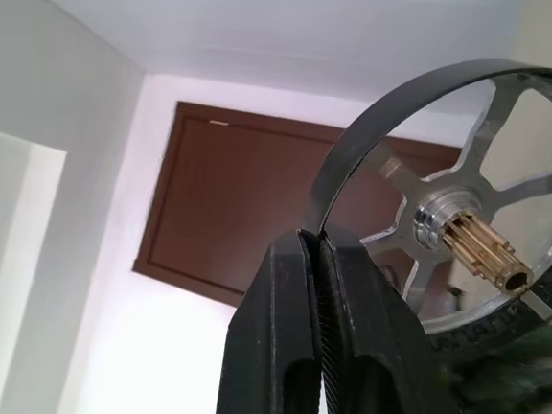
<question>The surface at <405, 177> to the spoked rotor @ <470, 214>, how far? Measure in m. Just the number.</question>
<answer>0.020</answer>
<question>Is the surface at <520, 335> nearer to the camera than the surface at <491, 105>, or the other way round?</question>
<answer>surface at <491, 105></answer>
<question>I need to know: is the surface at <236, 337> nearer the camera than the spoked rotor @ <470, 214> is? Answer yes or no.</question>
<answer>yes</answer>
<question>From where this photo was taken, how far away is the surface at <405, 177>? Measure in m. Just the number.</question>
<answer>0.100</answer>
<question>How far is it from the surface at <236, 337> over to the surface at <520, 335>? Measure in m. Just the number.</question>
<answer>0.114</answer>
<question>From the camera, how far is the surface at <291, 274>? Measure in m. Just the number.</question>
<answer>0.071</answer>
